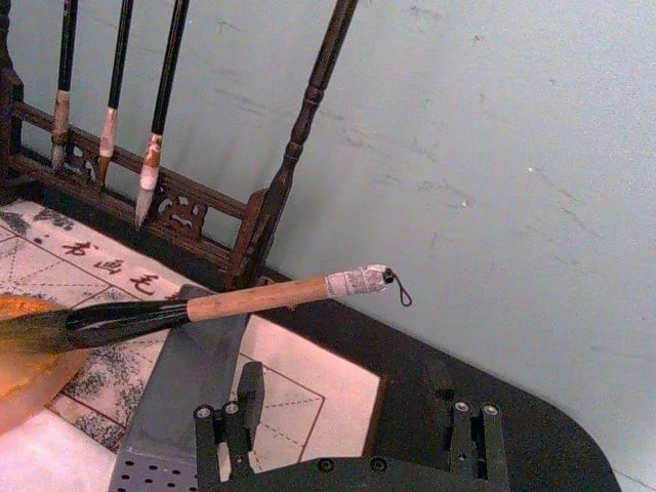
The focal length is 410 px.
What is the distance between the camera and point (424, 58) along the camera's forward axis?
1.142 ft

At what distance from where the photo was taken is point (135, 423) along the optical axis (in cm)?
17.6

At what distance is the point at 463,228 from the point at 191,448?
307mm

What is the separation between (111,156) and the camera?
0.317 metres

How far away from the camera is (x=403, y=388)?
361 millimetres

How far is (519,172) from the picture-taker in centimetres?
35.9

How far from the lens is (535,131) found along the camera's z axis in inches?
13.55

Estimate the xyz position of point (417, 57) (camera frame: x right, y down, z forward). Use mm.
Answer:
(80, -164, 349)

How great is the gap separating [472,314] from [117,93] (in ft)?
1.239

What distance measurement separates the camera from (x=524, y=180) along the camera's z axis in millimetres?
361

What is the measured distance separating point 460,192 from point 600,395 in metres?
0.259

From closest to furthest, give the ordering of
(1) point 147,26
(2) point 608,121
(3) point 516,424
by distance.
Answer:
(2) point 608,121
(3) point 516,424
(1) point 147,26

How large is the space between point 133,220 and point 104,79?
215 millimetres

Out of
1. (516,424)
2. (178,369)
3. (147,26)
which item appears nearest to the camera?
(178,369)

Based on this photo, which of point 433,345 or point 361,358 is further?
point 433,345

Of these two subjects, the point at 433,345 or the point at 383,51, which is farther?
the point at 433,345

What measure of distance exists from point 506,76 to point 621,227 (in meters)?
0.167

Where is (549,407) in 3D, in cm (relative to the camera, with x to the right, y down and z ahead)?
(22.9, 16.5, 41.0)

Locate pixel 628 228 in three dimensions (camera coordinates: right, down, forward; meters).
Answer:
(0.266, -0.016, 0.350)

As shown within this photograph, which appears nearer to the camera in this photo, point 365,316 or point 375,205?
point 375,205

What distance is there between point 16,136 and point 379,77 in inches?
12.58

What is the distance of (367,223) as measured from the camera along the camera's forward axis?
16.34 inches

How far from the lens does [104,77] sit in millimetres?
440
